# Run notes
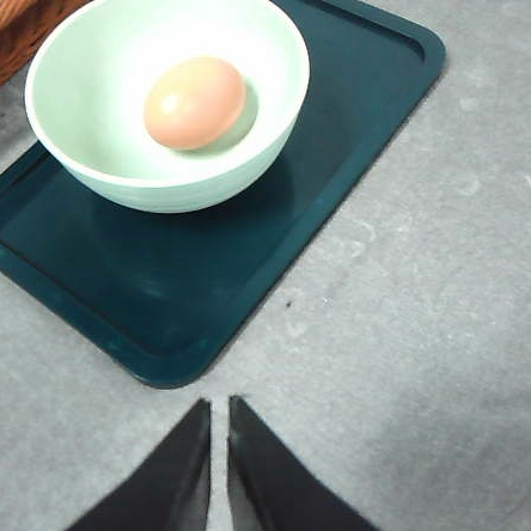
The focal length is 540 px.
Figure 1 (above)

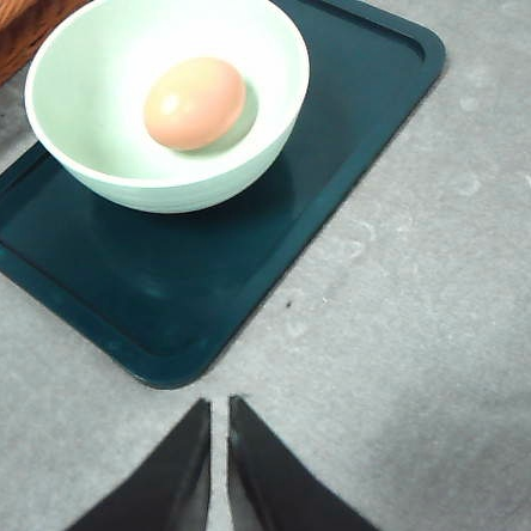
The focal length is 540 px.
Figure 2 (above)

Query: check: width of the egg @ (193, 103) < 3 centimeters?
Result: nope
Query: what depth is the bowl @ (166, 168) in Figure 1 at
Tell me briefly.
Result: About 29.9 centimeters.
